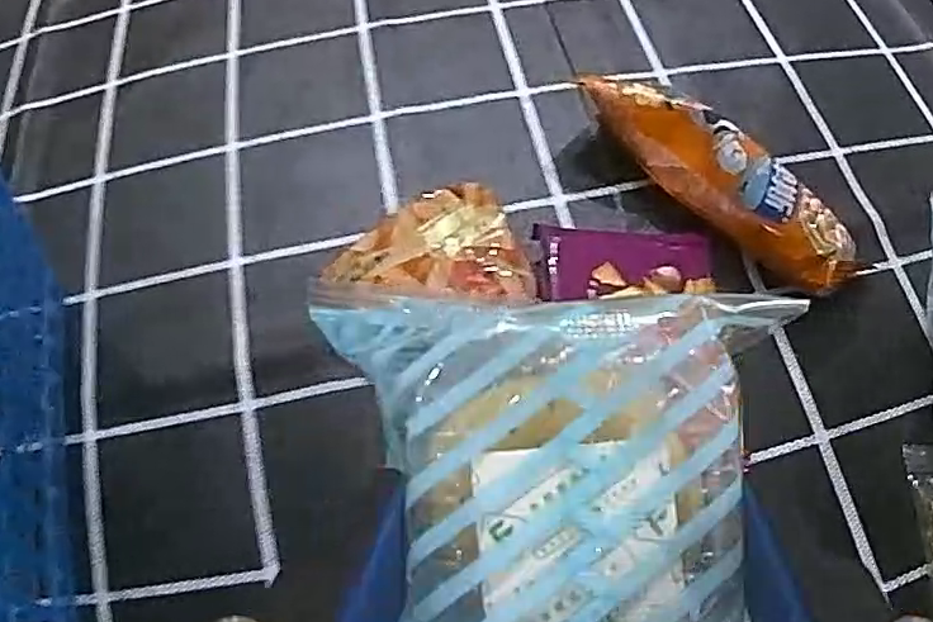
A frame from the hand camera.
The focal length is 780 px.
Q: How wide does the hand have to open to take the orange foil packet at pixel (695,156)?
1. 16 mm 2. 29 mm 3. 93 mm 4. 52 mm
A: 2
Q: how long the orange foil packet at pixel (695,156) is?
1. 99 mm 2. 457 mm 3. 213 mm
A: 1
Q: How far away does the orange foil packet at pixel (695,156) sit from the point where this was shot?
1. 123 mm 2. 230 mm 3. 66 mm
A: 2
